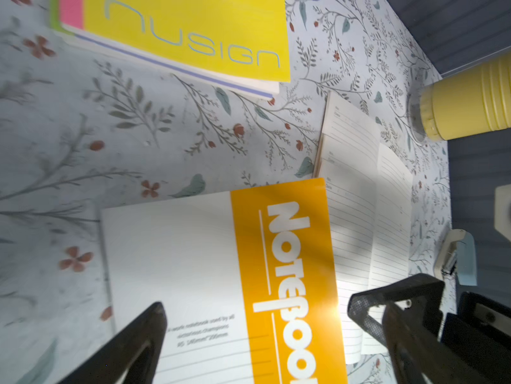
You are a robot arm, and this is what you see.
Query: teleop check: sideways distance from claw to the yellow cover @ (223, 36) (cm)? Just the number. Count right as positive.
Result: -3.8
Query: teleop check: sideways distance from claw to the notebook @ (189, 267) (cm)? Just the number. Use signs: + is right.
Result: -5.4
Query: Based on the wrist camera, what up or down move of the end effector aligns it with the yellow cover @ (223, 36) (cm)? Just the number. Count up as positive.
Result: +11.3
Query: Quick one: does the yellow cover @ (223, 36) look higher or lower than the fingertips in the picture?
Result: higher
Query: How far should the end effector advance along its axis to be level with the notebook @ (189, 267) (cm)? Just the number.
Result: 4.0
